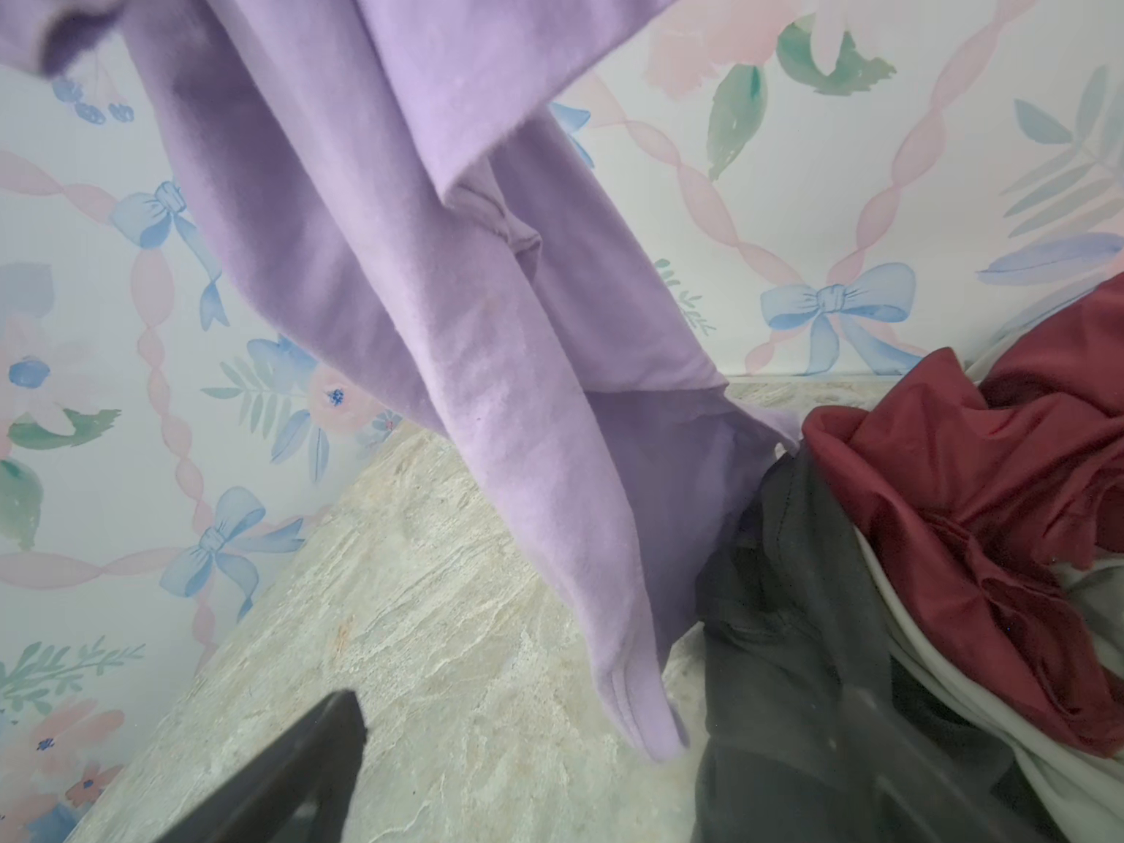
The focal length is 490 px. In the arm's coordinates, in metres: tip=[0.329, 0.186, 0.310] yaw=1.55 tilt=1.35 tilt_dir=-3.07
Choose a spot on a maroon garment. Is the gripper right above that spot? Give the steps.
Maroon garment: at (1036, 470)
Where the gripper would land: below the image
Error right in the image ≈ 0.169 m
Error up in the image ≈ 0.121 m
Image right, in the arm's axes = (cos(yaw), sin(yaw)) = (cos(1.55), sin(1.55)) = (0.021, 1.000)
Image up, in the arm's axes = (-sin(yaw), cos(yaw)) = (-1.000, 0.021)
Move = error right × image right + error up × image up = 0.169 × (0.021, 1.000) + 0.121 × (-1.000, 0.021) = (-0.117, 0.172) m
Goal = tip + move = (0.329, 0.186) + (-0.117, 0.172) = (0.212, 0.358) m
Distance to move = √((-0.117)² + 0.172²) = 0.208 m
Lined up (within 0.02 m)? 0.208 ≥ 0.02, so no
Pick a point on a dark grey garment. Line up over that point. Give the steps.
Dark grey garment: at (787, 722)
Where the gripper would land: below the image
Error right in the image ≈ 0.032 m
Error up in the image ≈ 0.067 m
Image right, in the arm's axes = (cos(yaw), sin(yaw)) = (cos(1.55), sin(1.55)) = (0.021, 1.000)
Image up, in the arm's axes = (-sin(yaw), cos(yaw)) = (-1.000, 0.021)
Move = error right × image right + error up × image up = 0.032 × (0.021, 1.000) + 0.067 × (-1.000, 0.021) = (-0.066, 0.033) m
Goal = tip + move = (0.329, 0.186) + (-0.066, 0.033) = (0.263, 0.219) m
Distance to move = √((-0.066)² + 0.033²) = 0.074 m
Lined up before moving (within 0.02 m)? 0.074 ≥ 0.02, so no
